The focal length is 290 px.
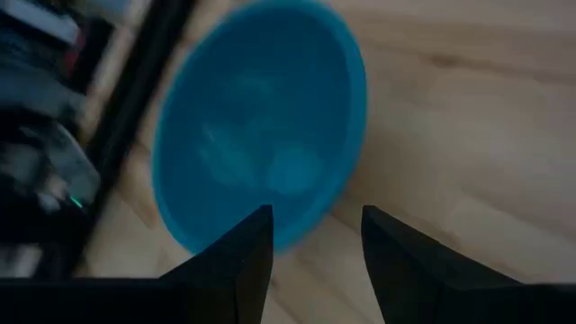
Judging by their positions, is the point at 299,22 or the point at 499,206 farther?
the point at 299,22

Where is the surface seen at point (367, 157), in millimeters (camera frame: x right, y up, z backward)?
(49, 3, -181)

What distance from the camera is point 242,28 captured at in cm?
18.4

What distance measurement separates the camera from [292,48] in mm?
179

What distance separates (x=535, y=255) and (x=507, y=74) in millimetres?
88

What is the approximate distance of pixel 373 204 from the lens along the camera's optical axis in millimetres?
173

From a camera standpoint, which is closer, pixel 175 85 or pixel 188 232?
pixel 188 232

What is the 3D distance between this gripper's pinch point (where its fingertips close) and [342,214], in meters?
0.078

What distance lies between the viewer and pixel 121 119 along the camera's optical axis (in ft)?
1.144

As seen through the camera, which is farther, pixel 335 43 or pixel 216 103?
pixel 216 103

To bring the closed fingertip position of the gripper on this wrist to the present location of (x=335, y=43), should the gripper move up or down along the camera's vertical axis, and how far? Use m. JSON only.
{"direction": "up", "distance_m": 0.079}

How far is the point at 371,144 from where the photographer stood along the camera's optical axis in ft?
0.595

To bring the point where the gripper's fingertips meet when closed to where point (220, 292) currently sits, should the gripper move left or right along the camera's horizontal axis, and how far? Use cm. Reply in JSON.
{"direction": "left", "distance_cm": 2.1}

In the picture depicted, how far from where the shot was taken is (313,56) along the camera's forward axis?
0.173 m

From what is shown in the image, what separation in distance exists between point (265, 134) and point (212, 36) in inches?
2.92

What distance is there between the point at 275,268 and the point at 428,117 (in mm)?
138

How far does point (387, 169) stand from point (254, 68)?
0.363 feet

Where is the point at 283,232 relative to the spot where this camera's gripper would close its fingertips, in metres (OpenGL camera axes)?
(-0.013, -0.013, -0.024)

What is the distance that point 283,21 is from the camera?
0.549 ft

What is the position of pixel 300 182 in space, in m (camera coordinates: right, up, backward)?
(0.007, -0.012, -0.193)

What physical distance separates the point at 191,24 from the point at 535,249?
35.9cm

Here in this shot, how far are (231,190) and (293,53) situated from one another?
3.87 inches

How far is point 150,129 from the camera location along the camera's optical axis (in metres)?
0.336

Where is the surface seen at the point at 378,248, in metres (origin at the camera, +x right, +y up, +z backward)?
(0.026, -0.025, -0.085)

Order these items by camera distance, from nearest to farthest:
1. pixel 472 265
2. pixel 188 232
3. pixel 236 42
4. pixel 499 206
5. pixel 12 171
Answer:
pixel 472 265, pixel 499 206, pixel 188 232, pixel 236 42, pixel 12 171

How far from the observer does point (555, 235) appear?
0.411 ft

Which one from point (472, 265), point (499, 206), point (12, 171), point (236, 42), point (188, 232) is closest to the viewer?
point (472, 265)
